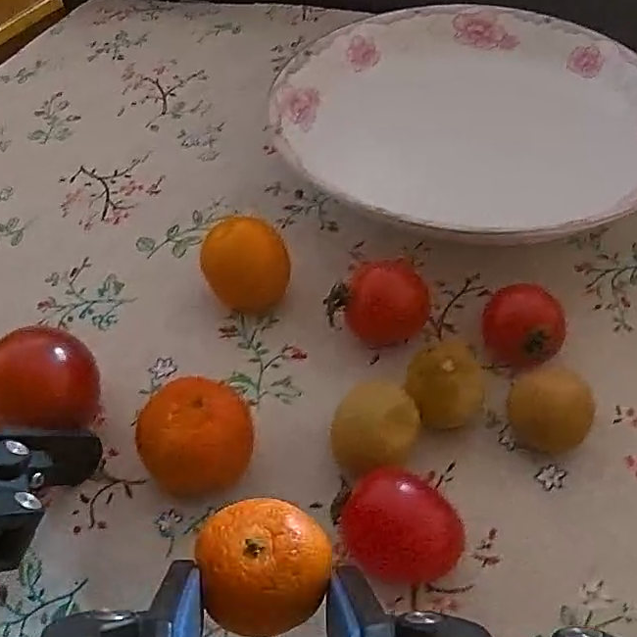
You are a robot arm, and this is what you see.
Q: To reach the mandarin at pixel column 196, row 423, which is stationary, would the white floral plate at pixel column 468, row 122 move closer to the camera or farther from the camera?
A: closer
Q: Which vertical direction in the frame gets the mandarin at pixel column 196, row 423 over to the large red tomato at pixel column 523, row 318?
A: up
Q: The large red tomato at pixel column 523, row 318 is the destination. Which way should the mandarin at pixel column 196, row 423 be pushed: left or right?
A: right
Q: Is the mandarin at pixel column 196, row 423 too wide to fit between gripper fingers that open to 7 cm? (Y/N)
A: N
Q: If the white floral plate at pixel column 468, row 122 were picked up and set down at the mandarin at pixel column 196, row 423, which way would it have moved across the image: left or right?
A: left
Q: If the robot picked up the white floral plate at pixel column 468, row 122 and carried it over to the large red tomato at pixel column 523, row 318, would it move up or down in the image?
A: down
